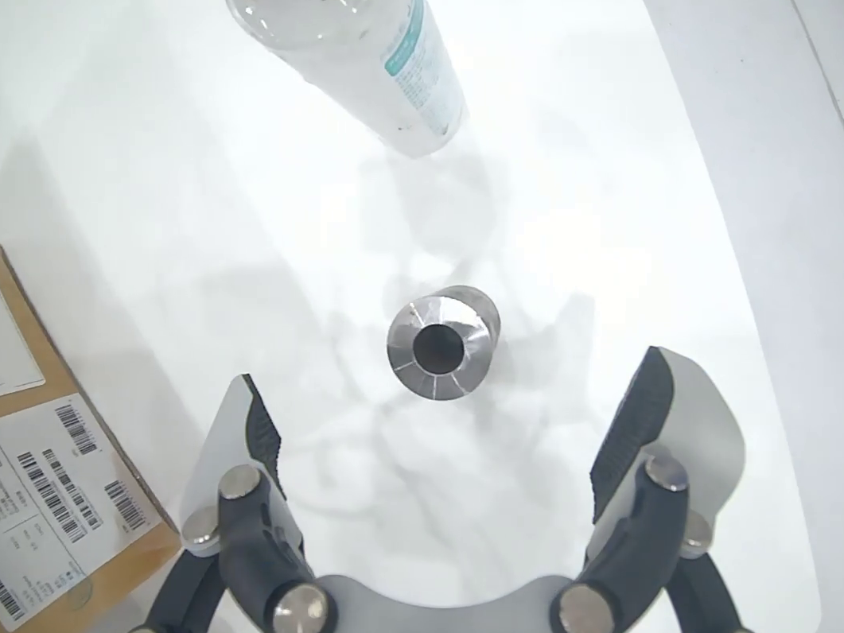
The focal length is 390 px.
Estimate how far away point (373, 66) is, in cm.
8.7
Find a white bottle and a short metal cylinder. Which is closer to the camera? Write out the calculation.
White bottle: at (344, 20), depth ≈ 7.2 cm
Short metal cylinder: at (441, 350), depth ≈ 13.1 cm
Compare the depths: 7.2 < 13.1
Closer: white bottle
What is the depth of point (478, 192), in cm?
15.9
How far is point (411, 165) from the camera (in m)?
0.162
